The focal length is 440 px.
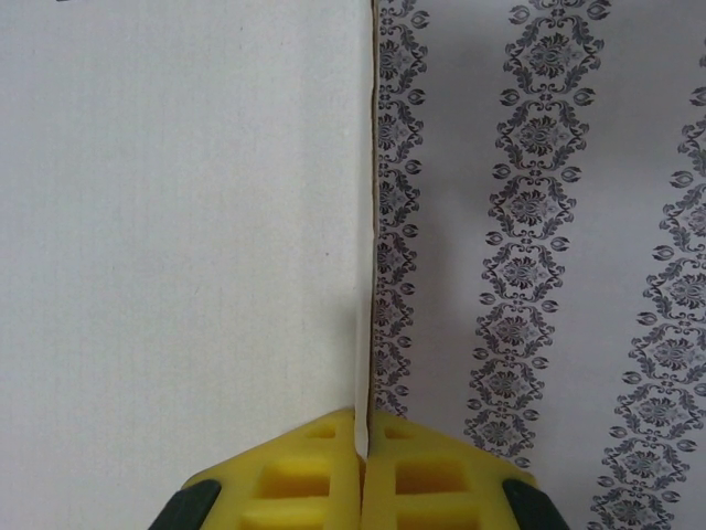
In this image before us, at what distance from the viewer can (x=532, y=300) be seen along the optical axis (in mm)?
400

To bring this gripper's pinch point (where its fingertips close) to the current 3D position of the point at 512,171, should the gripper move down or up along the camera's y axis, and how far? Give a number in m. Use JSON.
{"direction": "up", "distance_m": 0.119}

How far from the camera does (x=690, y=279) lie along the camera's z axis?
355mm

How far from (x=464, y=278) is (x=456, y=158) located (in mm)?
112

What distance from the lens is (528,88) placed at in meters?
0.348

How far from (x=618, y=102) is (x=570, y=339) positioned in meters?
0.206

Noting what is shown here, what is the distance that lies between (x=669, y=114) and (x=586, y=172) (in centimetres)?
6.8

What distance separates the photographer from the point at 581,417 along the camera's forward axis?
1.377ft

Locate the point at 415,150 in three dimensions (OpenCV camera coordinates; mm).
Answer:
(56, -107, 389)

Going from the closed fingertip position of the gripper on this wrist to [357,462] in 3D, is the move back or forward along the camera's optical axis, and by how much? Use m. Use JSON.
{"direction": "back", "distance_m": 0.023}

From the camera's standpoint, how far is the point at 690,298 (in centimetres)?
35.9

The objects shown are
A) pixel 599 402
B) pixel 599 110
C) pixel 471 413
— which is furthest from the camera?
pixel 471 413

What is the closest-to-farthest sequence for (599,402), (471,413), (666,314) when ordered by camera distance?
(666,314), (599,402), (471,413)

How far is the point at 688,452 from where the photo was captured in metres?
0.397

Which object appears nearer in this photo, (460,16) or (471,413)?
(460,16)

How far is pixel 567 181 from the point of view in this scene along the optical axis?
360mm

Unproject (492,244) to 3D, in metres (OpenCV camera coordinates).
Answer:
(0.127, -0.023, 0.395)

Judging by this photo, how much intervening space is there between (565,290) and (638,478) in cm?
20.7

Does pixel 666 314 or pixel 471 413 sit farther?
pixel 471 413

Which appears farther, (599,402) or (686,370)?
(599,402)

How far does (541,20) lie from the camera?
33.1 centimetres

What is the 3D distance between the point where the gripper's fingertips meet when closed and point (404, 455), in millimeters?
24

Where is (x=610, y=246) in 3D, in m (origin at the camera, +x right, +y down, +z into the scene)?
(0.219, -0.019, 0.366)

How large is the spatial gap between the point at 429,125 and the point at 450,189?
0.193 feet

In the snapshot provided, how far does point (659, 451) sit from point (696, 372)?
0.287 feet

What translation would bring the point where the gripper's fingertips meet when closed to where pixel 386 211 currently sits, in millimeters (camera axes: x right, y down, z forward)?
(31, -91, 320)

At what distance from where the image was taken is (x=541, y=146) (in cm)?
35.8
